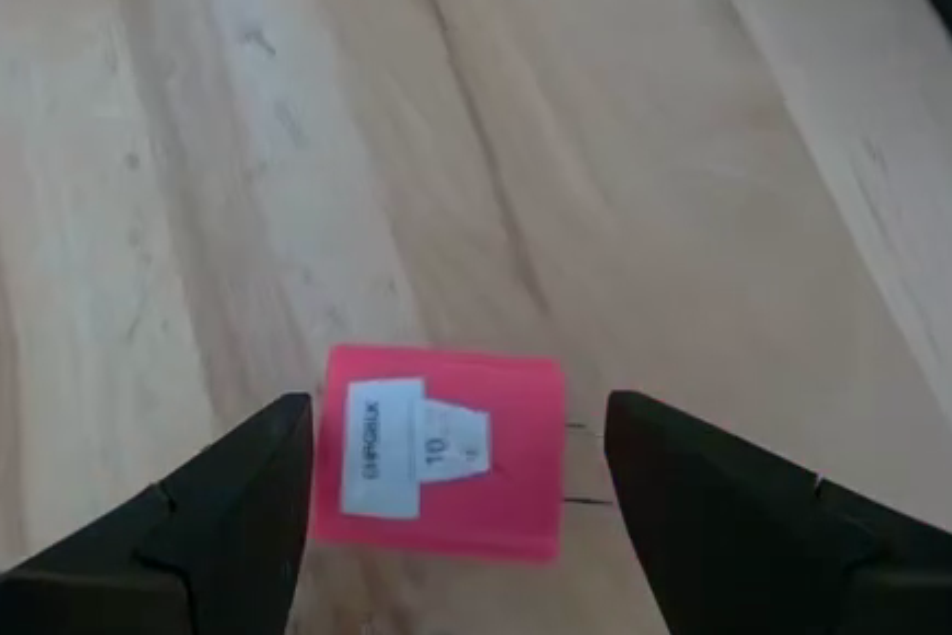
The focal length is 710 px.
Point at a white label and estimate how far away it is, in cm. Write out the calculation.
Location: (377, 463)
Edge pixels: (380, 515), (385, 382)
Size in pixels = √((385 − 380)² + (515 − 382)²) = 133 px
Real size ≈ 2.0 cm
Distance = focal length × real size ÷ size in pixels = 710 × 2.0 ÷ 133 = 10.7 cm
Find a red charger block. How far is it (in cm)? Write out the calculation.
Location: (484, 515)
Edge pixels: (432, 551), (449, 352)
Size in pixels = √((449 − 432)² + (551 − 352)²) = 200 px
Real size ≈ 3.0 cm
Distance = focal length × real size ÷ size in pixels = 710 × 3.0 ÷ 200 = 10.7 cm
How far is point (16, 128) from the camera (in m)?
0.162
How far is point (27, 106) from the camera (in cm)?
16.4
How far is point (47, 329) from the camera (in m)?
0.149
